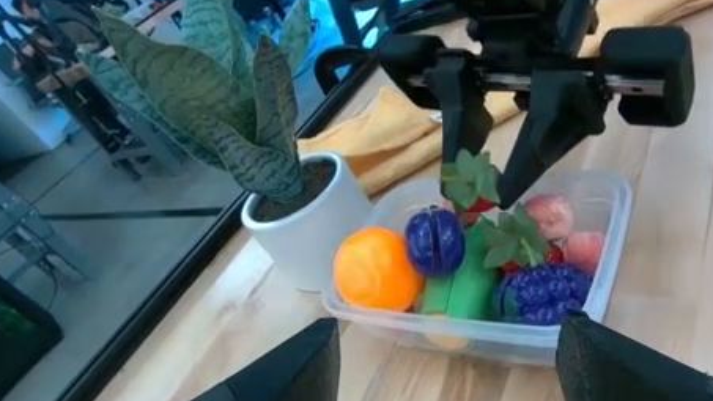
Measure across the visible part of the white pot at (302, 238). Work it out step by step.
Real span ≈ 8.8 cm
Edge pixels: (270, 256), (359, 185)
Apparent span = √((359 - 270)² + (256 - 185)²) = 114 px
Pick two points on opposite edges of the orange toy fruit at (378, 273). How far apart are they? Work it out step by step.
Real span ≈ 4.8 cm
Edge pixels: (378, 227), (378, 307)
Apparent span = 307 - 227 = 80 px
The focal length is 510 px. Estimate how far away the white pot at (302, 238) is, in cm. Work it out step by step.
Distance from the camera = focal length × real span / apparent span = 510 × 8.8 / 114 = 39.4 cm
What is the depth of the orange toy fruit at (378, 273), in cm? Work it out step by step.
Distance from the camera = focal length × real span / apparent span = 510 × 4.8 / 80 = 30.6 cm
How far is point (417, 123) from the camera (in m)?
0.525
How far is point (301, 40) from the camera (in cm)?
34.9
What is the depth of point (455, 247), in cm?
27.8
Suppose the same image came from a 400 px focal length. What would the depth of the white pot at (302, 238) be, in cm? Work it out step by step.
Distance from the camera = focal length × real span / apparent span = 400 × 8.8 / 114 = 30.9 cm
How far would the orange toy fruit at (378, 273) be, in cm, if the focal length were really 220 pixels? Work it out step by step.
Distance from the camera = focal length × real span / apparent span = 220 × 4.8 / 80 = 13.2 cm
